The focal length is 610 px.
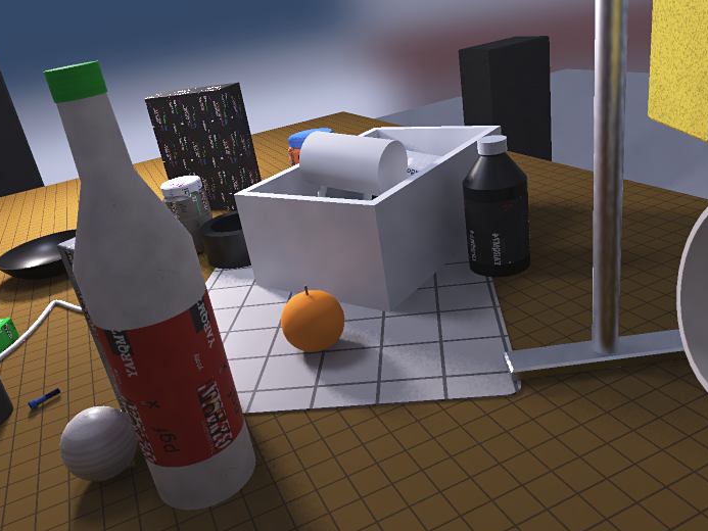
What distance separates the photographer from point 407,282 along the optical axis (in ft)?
2.165

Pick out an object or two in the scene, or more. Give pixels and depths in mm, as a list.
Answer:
- ball (98, 443): 441 mm
- box (206, 140): 1018 mm
- bowl (36, 256): 963 mm
- mug (352, 163): 685 mm

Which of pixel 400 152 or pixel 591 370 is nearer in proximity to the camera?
pixel 591 370

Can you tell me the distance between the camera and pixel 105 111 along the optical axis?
0.344 metres

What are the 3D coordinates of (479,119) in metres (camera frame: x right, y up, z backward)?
(0.448, 0.519, -2.182)

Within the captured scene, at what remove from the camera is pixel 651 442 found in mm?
421

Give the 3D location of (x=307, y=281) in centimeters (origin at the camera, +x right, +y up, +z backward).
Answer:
(-5.4, -1.8, -69.7)

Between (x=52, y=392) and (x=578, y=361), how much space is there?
0.491 m

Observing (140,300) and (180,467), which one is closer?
(140,300)

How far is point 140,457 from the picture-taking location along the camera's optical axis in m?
0.487

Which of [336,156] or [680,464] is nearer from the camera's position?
[680,464]

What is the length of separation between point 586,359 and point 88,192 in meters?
0.391

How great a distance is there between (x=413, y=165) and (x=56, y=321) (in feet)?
1.635

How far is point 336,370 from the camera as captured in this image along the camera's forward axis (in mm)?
556

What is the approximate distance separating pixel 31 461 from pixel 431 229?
45.6 cm

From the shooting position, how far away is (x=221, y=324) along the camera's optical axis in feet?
2.214

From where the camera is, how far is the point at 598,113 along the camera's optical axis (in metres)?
0.423

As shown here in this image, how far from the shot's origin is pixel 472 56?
210.8cm
